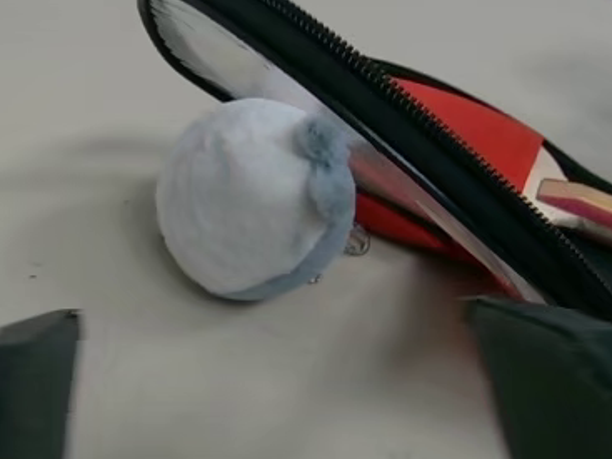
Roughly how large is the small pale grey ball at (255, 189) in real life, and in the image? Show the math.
True size ≈ 6.5 cm
Edges: (255, 97), (255, 301)
Size in the image = 301 - 97 = 204 px
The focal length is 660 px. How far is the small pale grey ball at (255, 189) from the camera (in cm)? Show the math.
Distance from the camera = focal length · true size / size in the image = 660 · 6.5 / 204 = 21.0 cm
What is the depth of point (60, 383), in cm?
9.6
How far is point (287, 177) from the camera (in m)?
0.192
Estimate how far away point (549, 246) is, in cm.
13.6
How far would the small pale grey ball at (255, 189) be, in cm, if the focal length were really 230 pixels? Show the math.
Distance from the camera = focal length · true size / size in the image = 230 · 6.5 / 204 = 7.3 cm
